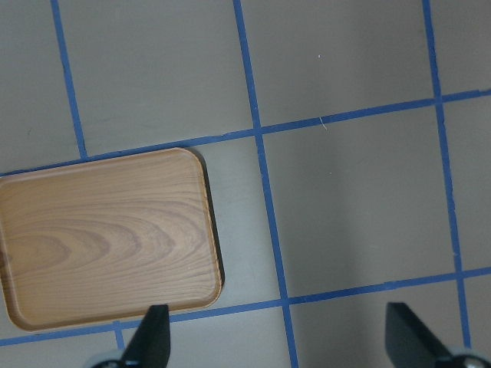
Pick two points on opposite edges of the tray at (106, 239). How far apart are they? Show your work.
Physical size ≈ 22.4 cm
Edge pixels: (93, 162), (117, 318)
Size in pixels = √((117 - 93)² + (318 - 162)²) = 158 px
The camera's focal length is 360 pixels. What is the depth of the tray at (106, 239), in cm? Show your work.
Depth = focal length · physical size / size in pixels = 360 · 22.4 / 158 = 51.0 cm
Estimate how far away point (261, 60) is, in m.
0.476
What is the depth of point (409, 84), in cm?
47.2
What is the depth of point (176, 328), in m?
0.508
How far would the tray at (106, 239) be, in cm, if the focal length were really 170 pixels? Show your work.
Depth = focal length · physical size / size in pixels = 170 · 22.4 / 158 = 24.1 cm
